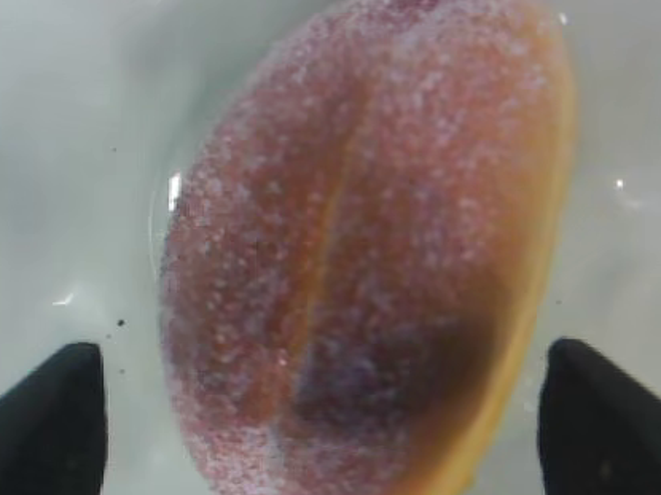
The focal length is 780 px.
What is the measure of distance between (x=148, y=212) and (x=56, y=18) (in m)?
0.046

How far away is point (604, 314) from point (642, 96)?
0.051m

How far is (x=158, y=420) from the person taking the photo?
18.2 cm

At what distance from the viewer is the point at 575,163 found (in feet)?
0.585

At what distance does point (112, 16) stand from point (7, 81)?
2.5 cm

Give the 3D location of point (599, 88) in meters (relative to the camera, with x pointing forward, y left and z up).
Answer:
(0.177, -0.060, 0.036)

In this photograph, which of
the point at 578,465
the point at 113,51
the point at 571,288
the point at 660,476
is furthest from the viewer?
the point at 571,288

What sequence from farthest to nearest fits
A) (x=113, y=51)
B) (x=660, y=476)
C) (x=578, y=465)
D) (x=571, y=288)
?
(x=571, y=288)
(x=113, y=51)
(x=578, y=465)
(x=660, y=476)

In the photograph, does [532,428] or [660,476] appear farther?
[532,428]

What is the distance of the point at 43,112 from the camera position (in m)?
0.162

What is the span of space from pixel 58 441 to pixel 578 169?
0.128m

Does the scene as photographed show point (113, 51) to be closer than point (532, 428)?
Yes

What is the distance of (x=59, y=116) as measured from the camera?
165 mm

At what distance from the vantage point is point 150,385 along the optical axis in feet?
0.595

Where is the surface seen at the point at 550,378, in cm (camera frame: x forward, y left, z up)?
(11.8, -3.2, -1.9)

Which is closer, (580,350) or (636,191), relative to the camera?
(580,350)

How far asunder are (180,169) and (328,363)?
0.272ft

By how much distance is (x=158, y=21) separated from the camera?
0.165m

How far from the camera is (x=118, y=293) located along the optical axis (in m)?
0.178

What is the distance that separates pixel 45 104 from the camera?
0.161 m

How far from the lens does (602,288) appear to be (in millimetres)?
185

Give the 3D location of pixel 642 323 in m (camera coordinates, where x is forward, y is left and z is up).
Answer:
(0.187, -0.072, -0.017)
